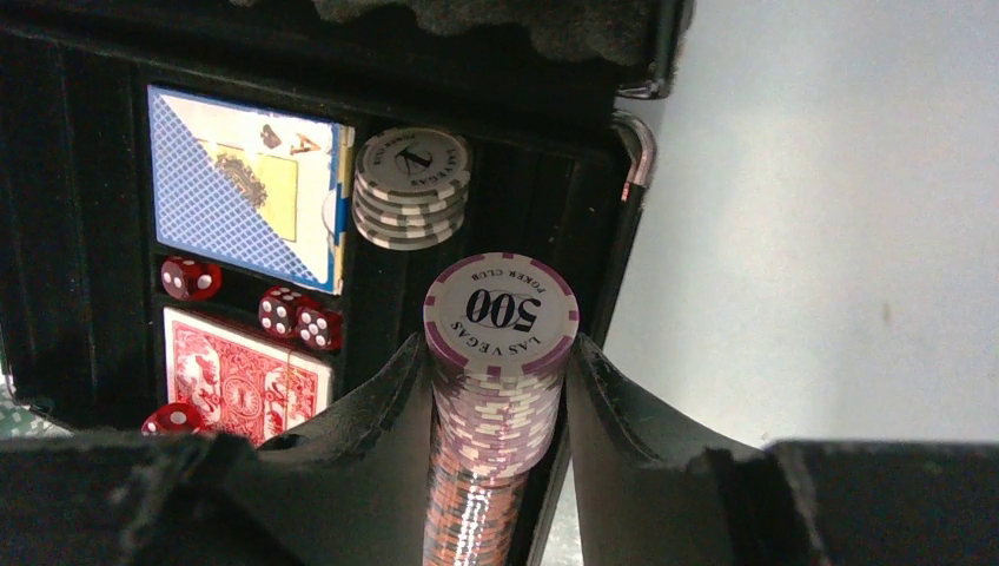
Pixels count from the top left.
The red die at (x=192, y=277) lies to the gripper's left.
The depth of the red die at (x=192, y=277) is 22.3 cm.
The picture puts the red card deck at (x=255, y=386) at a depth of 22.7 cm.
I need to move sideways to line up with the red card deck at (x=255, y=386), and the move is 11.1 cm left.
